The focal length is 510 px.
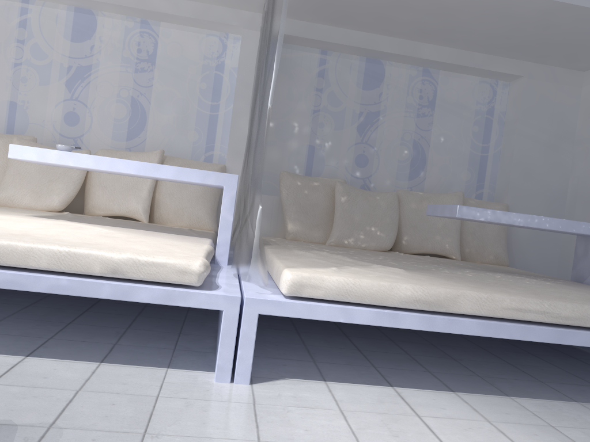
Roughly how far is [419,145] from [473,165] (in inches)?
19.2

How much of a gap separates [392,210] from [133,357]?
7.63ft

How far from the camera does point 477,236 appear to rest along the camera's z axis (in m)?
3.81

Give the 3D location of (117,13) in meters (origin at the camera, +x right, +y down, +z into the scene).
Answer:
(-1.30, -1.52, 3.74)

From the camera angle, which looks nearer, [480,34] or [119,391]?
[119,391]

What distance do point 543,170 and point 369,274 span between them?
2.73 metres

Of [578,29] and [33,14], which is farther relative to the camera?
[33,14]

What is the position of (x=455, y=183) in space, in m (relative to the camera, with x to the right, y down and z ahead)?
(1.30, -0.30, 4.15)

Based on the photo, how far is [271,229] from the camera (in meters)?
3.77

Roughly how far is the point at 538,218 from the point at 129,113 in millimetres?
2857

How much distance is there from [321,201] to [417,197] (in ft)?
2.43

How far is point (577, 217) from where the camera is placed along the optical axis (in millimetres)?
3926

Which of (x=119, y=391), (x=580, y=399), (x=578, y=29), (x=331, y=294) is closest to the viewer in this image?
(x=119, y=391)

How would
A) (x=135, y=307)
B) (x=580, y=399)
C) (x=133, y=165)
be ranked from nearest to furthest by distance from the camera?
1. (x=580, y=399)
2. (x=133, y=165)
3. (x=135, y=307)

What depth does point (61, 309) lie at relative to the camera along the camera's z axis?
243 centimetres

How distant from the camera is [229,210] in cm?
251

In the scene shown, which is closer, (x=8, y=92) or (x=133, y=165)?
(x=133, y=165)

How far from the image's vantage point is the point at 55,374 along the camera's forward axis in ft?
5.27

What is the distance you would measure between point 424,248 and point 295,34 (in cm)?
183

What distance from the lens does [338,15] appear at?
356cm

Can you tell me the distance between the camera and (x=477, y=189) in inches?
165

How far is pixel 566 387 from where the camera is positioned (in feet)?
7.28

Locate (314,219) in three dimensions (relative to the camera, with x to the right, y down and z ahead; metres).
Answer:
(0.14, -0.01, 3.68)
